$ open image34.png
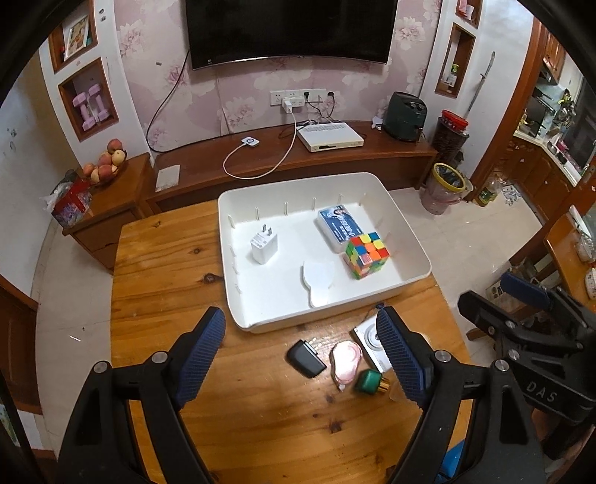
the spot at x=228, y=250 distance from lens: 36.0 cm
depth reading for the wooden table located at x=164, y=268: 38.3 cm
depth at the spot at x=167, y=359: 6.9 cm
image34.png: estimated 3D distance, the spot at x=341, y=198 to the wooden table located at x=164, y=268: 38.2 cm
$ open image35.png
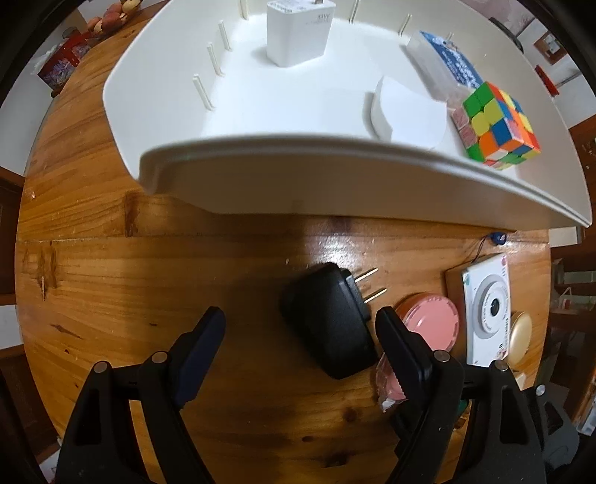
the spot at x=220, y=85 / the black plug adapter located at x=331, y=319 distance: 16.7 cm
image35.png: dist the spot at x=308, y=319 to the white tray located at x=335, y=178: 6.3 cm
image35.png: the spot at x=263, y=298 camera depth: 12.1 cm
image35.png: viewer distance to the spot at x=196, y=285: 11.8 cm
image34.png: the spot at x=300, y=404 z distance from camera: 27.7 cm
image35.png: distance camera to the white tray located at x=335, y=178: 6.0 cm
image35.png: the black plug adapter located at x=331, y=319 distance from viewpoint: 9.8 cm
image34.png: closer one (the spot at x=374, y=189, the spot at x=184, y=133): the spot at x=374, y=189
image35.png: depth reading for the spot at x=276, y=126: 12.7 cm
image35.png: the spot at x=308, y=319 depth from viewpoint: 9.8 cm
